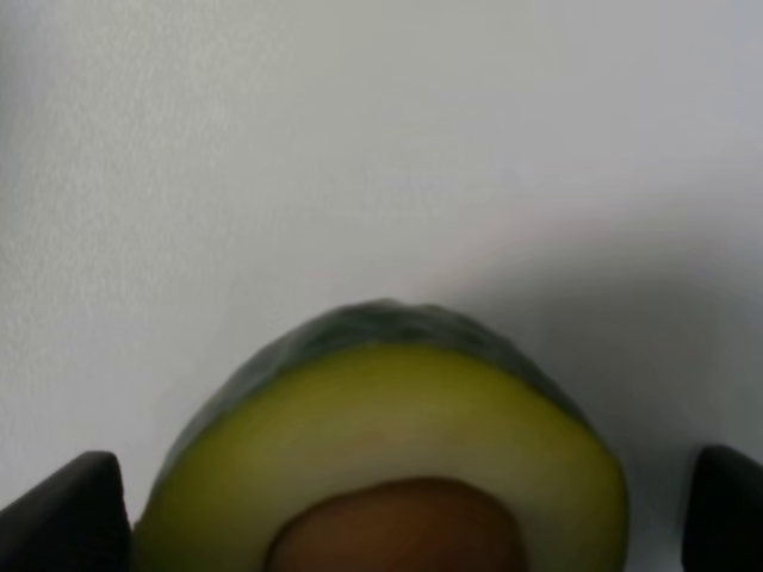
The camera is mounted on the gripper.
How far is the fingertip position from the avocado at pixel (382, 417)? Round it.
4 cm
